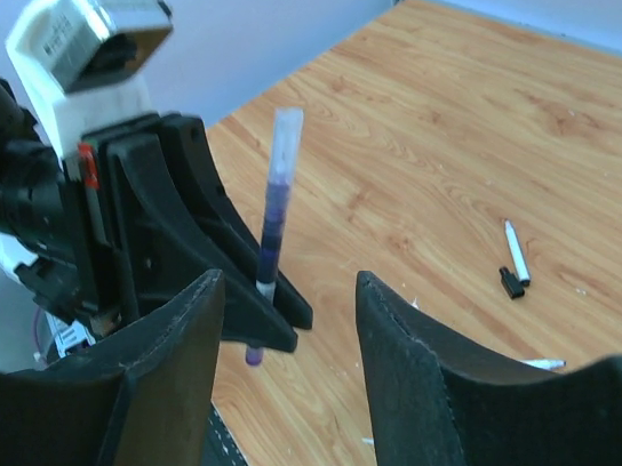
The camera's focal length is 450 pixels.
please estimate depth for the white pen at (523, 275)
~44.7 cm
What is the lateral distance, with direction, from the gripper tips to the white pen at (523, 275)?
23.9 cm to the right
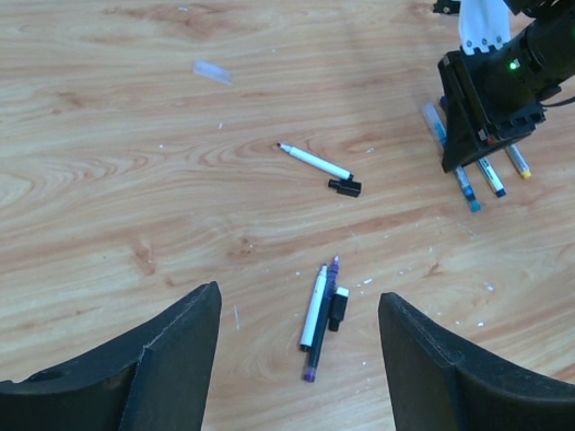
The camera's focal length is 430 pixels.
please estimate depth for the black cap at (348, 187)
~44.0 cm
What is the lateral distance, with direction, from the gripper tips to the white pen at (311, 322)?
0.8 cm to the right
